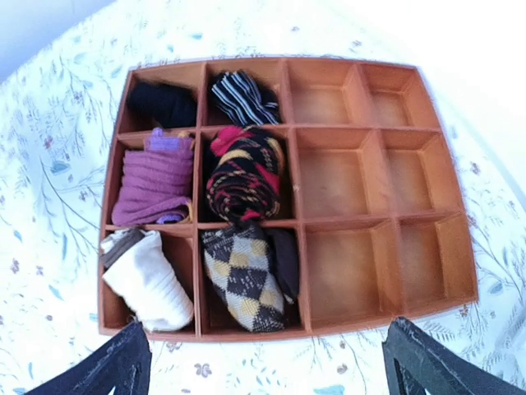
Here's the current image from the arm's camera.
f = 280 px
Is the sock fabric at (236, 253) over 0.03 m across?
A: Yes B: No
Answer:
A
How do I get the knit at (247, 158) to the location of the sock fabric at (236, 253)? Answer in camera directions: left/right, up/down, forward/back.
A: left 0.008 m / down 0.069 m / back 0.011 m B: left 0.008 m / up 0.069 m / back 0.011 m
Answer:
A
